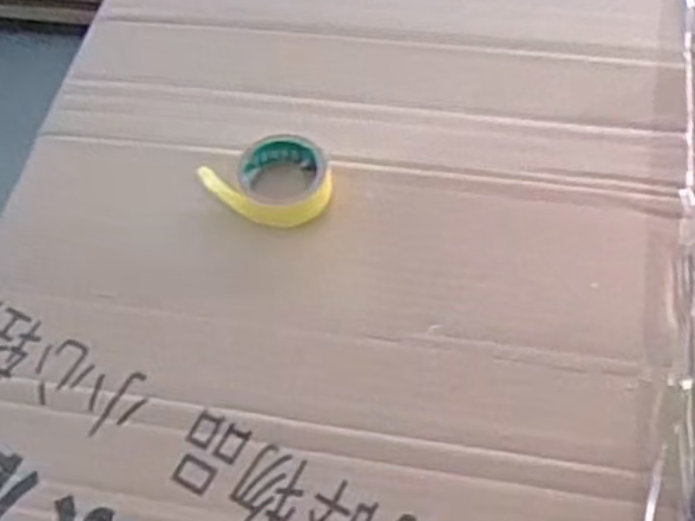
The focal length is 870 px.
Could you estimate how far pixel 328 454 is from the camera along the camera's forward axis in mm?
379

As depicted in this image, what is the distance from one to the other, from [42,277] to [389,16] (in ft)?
0.834

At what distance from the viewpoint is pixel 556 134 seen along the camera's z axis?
0.475 metres

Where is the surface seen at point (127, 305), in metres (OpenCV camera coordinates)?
(-0.108, 0.022, 0.426)

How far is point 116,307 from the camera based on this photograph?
42.6cm

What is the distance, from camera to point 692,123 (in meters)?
0.472

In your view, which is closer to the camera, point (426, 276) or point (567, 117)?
point (426, 276)

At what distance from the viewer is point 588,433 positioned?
1.238 ft

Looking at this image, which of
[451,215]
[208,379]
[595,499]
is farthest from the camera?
[451,215]

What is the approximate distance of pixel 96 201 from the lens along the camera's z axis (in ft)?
1.527

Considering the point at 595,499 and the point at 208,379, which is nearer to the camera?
the point at 595,499

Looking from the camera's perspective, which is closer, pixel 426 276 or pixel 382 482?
pixel 382 482

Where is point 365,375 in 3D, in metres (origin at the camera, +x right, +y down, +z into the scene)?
(0.008, 0.053, 0.399)

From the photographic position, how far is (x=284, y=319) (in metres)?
0.417

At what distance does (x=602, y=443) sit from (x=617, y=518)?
0.032 m

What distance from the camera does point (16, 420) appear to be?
15.56 inches

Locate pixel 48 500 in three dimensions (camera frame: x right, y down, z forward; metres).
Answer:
(-0.129, 0.103, 0.374)

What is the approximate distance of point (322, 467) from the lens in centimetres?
37.6

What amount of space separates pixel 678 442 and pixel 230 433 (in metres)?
0.194

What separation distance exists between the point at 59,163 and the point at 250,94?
113 mm

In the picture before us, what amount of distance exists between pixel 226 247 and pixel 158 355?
0.216ft

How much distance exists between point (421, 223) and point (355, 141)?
0.065 metres

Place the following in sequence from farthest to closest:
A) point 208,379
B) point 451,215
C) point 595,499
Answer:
point 451,215, point 208,379, point 595,499
